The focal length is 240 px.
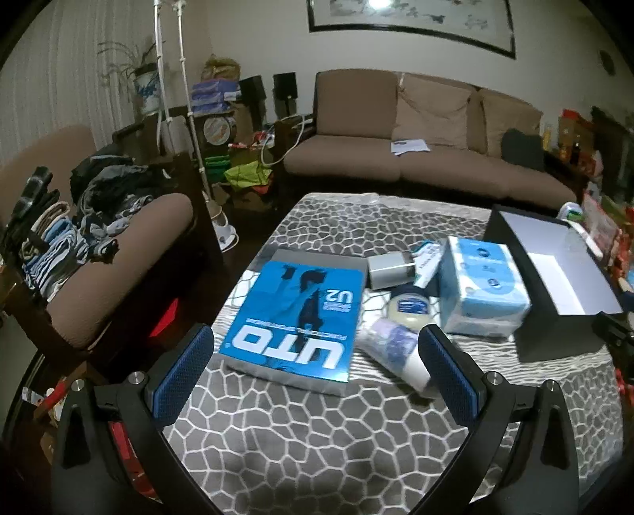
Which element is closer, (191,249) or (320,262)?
(320,262)

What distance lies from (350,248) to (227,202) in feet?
4.58

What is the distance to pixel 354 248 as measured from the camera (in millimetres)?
534

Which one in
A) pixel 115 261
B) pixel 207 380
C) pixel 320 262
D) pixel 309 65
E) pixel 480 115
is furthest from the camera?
pixel 309 65

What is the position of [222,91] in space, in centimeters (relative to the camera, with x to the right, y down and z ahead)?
(-70.1, -123.7, 144.4)

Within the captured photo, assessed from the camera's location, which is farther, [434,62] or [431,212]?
[434,62]

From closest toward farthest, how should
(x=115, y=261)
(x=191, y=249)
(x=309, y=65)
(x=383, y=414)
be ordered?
(x=383, y=414) → (x=115, y=261) → (x=191, y=249) → (x=309, y=65)

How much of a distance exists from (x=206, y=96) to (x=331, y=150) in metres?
1.16

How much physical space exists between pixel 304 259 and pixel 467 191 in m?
1.06

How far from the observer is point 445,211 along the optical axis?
650 mm

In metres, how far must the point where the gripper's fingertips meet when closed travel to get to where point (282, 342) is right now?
0.18

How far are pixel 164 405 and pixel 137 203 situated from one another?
0.95 m

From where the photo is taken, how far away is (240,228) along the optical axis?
4.627 ft

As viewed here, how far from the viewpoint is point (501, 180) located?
3.184 ft

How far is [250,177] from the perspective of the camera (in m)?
1.42

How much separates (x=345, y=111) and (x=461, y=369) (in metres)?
1.76

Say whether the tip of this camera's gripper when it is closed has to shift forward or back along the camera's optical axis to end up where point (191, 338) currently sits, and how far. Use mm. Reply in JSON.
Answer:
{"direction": "back", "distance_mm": 41}

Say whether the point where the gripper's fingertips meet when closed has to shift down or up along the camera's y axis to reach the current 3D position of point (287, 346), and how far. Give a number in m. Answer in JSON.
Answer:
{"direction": "down", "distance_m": 0.079}

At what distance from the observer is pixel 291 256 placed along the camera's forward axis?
1.419 feet

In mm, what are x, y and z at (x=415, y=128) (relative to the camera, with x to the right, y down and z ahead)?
(646, -820, 1331)

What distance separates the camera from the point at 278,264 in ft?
1.35

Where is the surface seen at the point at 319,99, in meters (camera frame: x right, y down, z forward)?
(0.032, -1.136, 1.517)

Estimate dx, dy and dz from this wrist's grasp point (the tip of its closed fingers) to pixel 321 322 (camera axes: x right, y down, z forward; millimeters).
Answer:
(9, 54, 181)

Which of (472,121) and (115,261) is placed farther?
(472,121)

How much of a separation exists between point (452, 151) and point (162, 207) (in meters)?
1.55

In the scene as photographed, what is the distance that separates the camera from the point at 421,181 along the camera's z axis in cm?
109.8

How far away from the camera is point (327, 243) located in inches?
21.83
